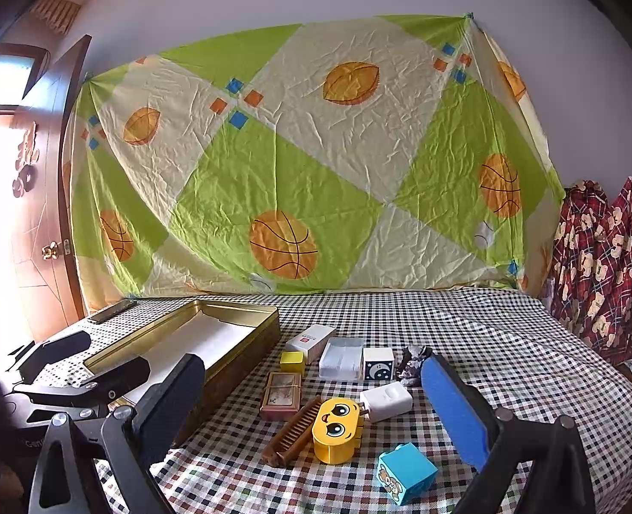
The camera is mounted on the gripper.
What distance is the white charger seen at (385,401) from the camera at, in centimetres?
23.2 cm
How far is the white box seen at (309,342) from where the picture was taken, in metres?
0.364 m
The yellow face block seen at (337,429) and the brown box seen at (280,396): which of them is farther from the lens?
the brown box
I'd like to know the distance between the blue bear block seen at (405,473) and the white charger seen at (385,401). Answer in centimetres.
9.9 cm
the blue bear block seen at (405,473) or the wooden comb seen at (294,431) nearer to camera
the blue bear block
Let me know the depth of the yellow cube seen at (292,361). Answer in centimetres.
31.7 cm
